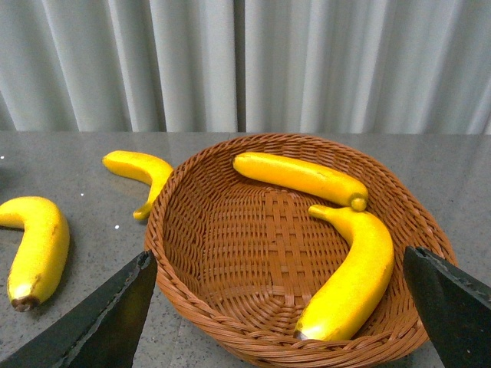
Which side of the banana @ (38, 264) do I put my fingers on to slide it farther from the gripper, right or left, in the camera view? Right.
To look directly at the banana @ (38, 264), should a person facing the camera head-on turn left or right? Right.
